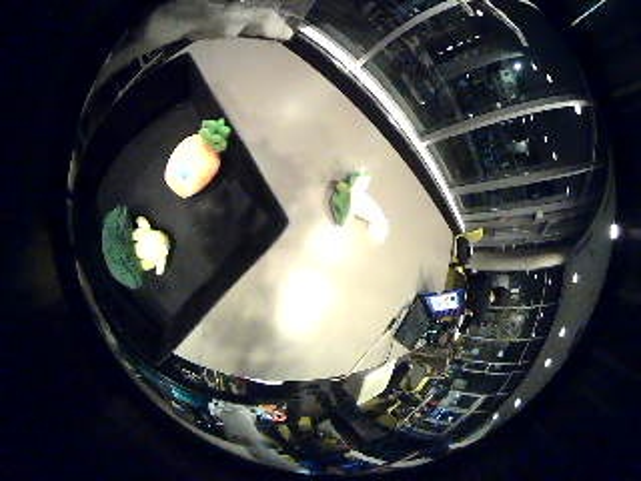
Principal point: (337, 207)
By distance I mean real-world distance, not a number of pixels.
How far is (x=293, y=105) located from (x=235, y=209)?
12.41 inches

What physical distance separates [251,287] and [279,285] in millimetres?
64

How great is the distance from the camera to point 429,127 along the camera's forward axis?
5.538ft

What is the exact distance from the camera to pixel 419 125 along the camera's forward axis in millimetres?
1680

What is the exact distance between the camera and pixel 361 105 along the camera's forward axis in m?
1.633

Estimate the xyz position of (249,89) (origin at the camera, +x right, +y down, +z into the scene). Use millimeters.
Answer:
(-238, -293, 292)

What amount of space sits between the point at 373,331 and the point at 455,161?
270.7 cm

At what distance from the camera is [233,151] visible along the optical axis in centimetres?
20.1

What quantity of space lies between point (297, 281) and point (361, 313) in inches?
10.74

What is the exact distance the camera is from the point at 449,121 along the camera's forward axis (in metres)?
1.470

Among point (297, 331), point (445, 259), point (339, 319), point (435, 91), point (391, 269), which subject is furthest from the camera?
point (435, 91)

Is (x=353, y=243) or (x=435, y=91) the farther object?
(x=435, y=91)

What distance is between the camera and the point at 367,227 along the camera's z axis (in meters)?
0.479

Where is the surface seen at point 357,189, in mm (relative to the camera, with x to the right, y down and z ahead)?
(47, -33, 405)

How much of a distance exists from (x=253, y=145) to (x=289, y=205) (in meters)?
0.163

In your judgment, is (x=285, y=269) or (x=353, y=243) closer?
(x=285, y=269)

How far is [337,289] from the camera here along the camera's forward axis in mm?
387

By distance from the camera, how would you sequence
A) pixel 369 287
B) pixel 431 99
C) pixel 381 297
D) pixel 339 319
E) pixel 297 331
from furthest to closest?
pixel 431 99, pixel 381 297, pixel 369 287, pixel 339 319, pixel 297 331

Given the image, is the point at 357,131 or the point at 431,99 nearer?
the point at 357,131

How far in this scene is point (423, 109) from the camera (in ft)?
5.030

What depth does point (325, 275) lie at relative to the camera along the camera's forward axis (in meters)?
0.371

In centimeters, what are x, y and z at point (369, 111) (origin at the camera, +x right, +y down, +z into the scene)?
(36.3, -111.8, 167.3)

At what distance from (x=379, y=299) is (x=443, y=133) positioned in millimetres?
1964
